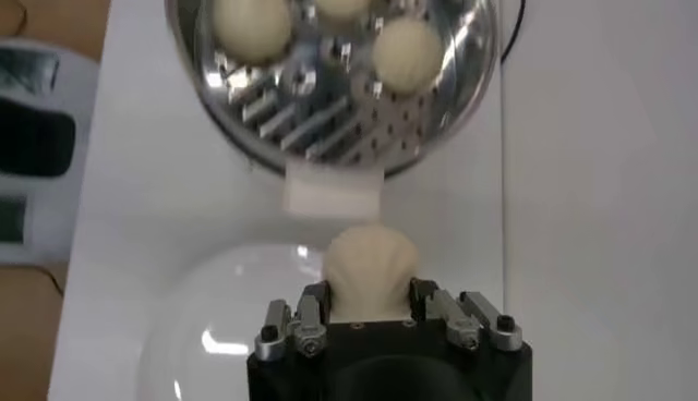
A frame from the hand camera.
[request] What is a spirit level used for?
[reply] It is used to check whether a surface is perfectly horizontal or vertical.
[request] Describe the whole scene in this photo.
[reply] A black gripper with metal joints holds a pale, round bun above a white table, partly over a shiny white plate. Above it in the picture is a round metal steamer pan with holes and slots, holding more round buns. At the left edge, part of some grey and black equipment sits over a brown floor.
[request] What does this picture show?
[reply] A robotic gripper is holding a pale bun near a metal steamer with more buns and a white plate on a white table.
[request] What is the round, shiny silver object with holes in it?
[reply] A metal steamer tray
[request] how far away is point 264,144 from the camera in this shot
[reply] 0.313 m from the camera.
